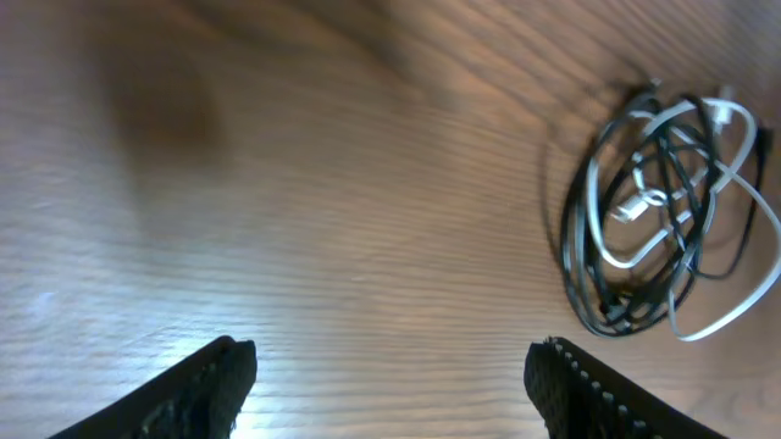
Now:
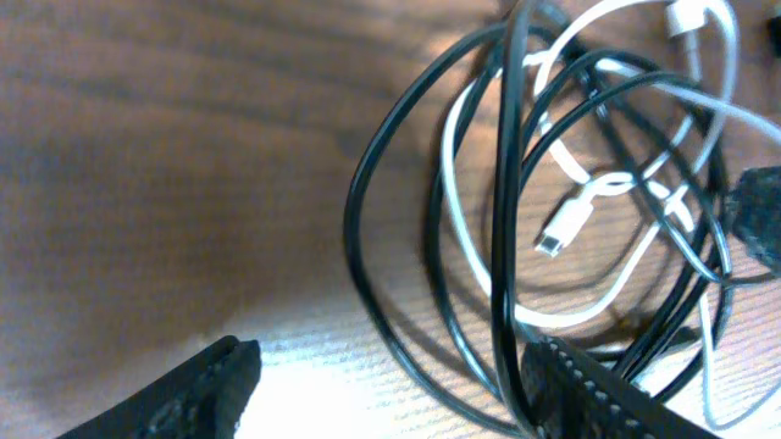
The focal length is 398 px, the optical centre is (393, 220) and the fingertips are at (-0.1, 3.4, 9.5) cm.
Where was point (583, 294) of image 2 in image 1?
[621, 256]
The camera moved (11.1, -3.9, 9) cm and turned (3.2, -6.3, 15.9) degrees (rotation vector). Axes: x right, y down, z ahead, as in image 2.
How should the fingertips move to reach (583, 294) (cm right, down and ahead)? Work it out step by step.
Match in image 1: (621, 256)
Lens distortion: small
Without the rotation = (621, 256) rotated by (-3.2, 6.3, -15.9) degrees = (688, 206)
Disparity in x = 688 - 583 = 105 px
Pixels from centre = 688 - 393 = 295 px
Depth = (focal length * move right - pixels from centre * move ahead) / disparity = (398 * 11.1 - 295 * 9) / 105 = (4417.8 - 2655) / 105 = 1762.8 / 105 = 16.8 cm
Right of the camera = (x - centre x) * depth / focal length = (583 - 393) * 16.8 / 398 = 8.0 cm
Down from the camera = (y - centre y) * depth / focal length = (294 - 220) * 16.8 / 398 = 3.1 cm
Offset = (right, down, depth) - fingertips = (8.0, 3.1, 16.8) - (-0.1, 3.4, 9.5) = (8.1, -0.3, 7.3) cm
Between the fingers? no
